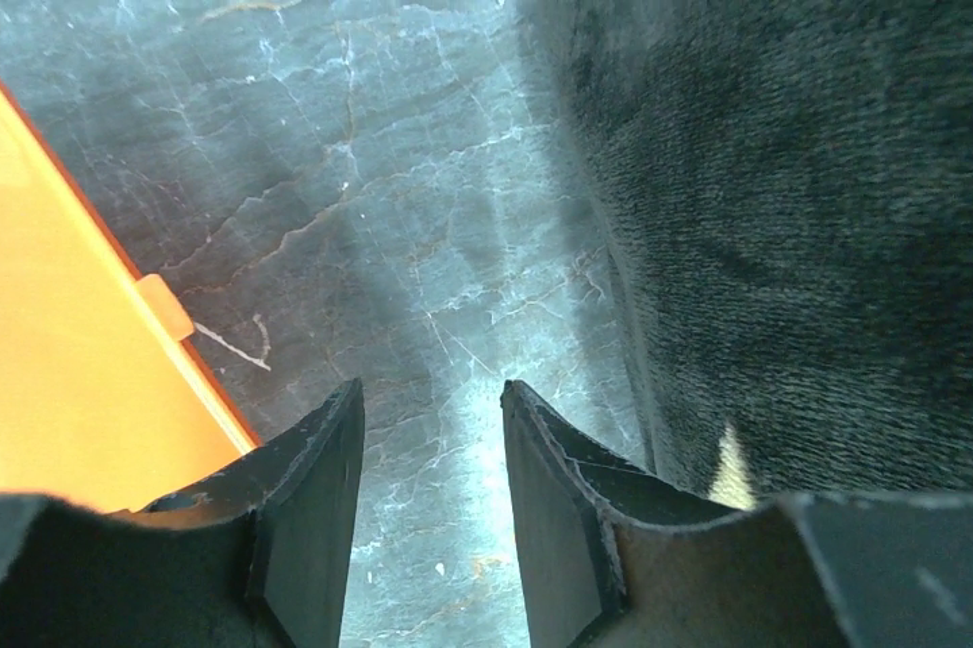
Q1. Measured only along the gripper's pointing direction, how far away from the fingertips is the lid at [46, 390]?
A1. Roughly 18 millimeters.

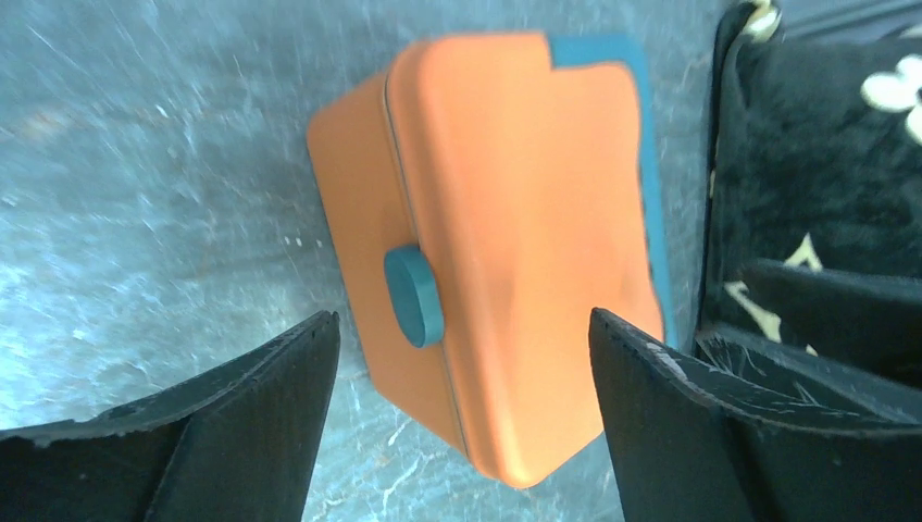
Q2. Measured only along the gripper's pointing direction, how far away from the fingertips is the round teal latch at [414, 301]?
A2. Roughly 37 millimeters.

